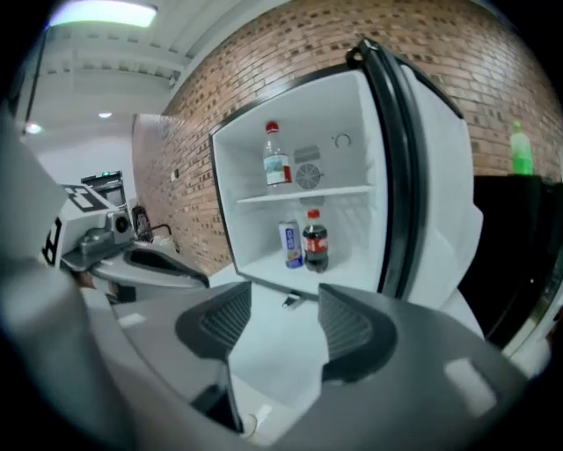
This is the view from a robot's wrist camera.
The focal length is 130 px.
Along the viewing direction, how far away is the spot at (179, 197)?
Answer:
137.7 centimetres
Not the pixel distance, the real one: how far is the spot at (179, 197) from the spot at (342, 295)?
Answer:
188.5 centimetres
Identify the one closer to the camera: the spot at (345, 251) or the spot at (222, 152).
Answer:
The spot at (222, 152)
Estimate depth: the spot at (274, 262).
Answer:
42.0 centimetres
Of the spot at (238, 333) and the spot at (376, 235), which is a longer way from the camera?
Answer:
The spot at (376, 235)
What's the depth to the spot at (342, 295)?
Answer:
8.1 centimetres
